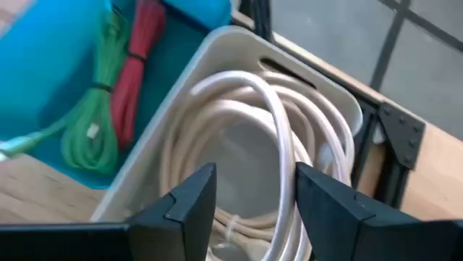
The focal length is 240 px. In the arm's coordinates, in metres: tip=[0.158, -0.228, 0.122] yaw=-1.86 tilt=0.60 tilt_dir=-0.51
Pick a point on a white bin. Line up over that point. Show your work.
White bin: at (304, 72)
Where the gripper would land: (228, 178)
Error right in the picture ~ 0.053 m
Error up in the picture ~ 0.082 m
Picture right, in the arm's axes = (cos(yaw), sin(yaw)) = (cos(-1.86), sin(-1.86)) = (-0.285, -0.958)
Picture up, in the arm's axes = (-sin(yaw), cos(yaw)) = (0.958, -0.285)
Move = error right * picture right + error up * picture up = 0.053 * (-0.285, -0.958) + 0.082 * (0.958, -0.285) = (0.063, -0.074) m
Target = tip + move = (0.158, -0.228) + (0.063, -0.074) = (0.221, -0.302) m
Distance to move = sqrt(0.063**2 + (-0.074)**2) = 0.097 m
Lined up to begin with (within 0.02 m)? 0.097 >= 0.02, so no
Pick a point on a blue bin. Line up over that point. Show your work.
Blue bin: at (43, 58)
Where the gripper would land: (228, 178)
Error right in the picture ~ -0.161 m
Error up in the picture ~ 0.095 m
Picture right, in the arm's axes = (cos(yaw), sin(yaw)) = (cos(-1.86), sin(-1.86)) = (-0.285, -0.958)
Picture up, in the arm's axes = (-sin(yaw), cos(yaw)) = (0.958, -0.285)
Move = error right * picture right + error up * picture up = -0.161 * (-0.285, -0.958) + 0.095 * (0.958, -0.285) = (0.137, 0.127) m
Target = tip + move = (0.158, -0.228) + (0.137, 0.127) = (0.295, -0.101) m
Distance to move = sqrt(0.137**2 + 0.127**2) = 0.187 m
Lined up to begin with (within 0.02 m)? 0.187 >= 0.02, so no
